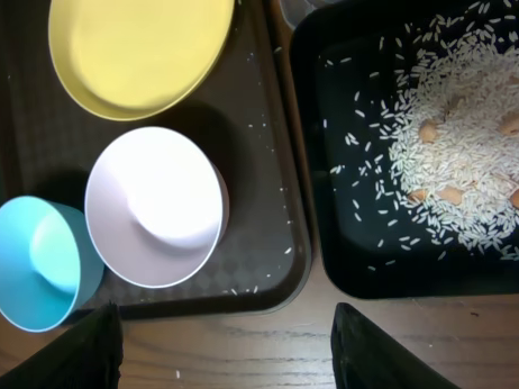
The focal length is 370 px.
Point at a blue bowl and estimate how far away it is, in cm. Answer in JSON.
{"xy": [42, 260], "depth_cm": 36.8}
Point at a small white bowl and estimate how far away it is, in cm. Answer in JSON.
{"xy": [156, 195], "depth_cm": 31.5}
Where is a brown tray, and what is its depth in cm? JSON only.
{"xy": [52, 138], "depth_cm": 36.4}
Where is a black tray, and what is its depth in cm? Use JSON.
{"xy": [339, 34], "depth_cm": 25.1}
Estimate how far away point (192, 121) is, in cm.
30.5
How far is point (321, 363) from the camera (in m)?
0.27
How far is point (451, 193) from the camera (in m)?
0.24
